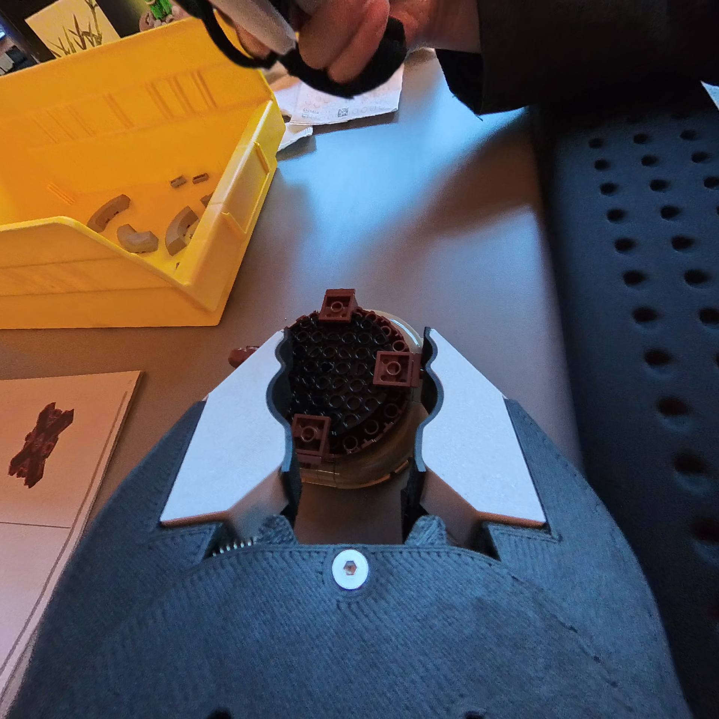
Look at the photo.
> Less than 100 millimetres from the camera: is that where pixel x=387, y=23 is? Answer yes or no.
no
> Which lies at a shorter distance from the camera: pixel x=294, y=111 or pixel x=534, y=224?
pixel x=534, y=224
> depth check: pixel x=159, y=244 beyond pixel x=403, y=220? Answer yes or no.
yes
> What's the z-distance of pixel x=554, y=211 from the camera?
185 millimetres
